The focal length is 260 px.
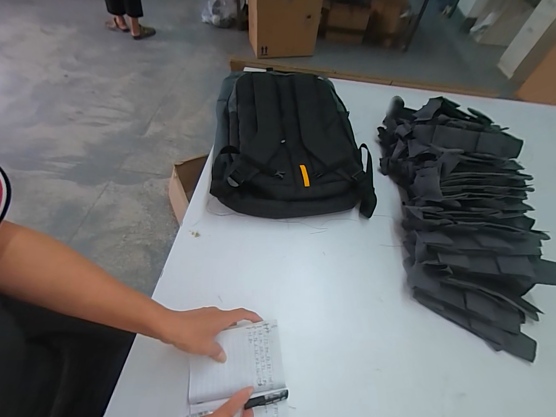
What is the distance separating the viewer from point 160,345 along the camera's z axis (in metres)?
0.416

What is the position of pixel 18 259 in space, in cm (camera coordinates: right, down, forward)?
(-26.6, 5.2, 26.7)

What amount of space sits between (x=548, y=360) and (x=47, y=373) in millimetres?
753

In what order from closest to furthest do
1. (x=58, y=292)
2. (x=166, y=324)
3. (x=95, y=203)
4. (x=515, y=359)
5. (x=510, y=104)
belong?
(x=58, y=292) < (x=166, y=324) < (x=515, y=359) < (x=510, y=104) < (x=95, y=203)

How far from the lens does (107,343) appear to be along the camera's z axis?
17.21 inches

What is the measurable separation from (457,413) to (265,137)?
61.1 cm

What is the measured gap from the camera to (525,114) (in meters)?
0.860

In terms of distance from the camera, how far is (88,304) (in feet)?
0.972

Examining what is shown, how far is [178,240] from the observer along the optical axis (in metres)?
0.528

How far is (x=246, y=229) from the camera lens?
0.557 meters

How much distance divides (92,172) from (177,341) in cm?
196.6

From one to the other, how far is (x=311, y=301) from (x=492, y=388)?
30.9 cm

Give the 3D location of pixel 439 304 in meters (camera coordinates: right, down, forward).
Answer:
(0.289, 0.171, 0.469)

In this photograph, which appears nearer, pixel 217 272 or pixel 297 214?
pixel 217 272

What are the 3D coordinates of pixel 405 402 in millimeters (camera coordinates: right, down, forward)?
(193, 295, 397)

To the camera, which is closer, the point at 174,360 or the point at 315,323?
the point at 174,360

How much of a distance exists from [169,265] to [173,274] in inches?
0.80

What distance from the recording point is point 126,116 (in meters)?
2.421

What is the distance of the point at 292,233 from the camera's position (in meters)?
0.555

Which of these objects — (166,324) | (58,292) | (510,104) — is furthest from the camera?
(510,104)

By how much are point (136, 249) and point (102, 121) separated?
160.5 centimetres

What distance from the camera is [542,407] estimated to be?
0.404 metres

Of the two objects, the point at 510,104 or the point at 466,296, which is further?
the point at 510,104
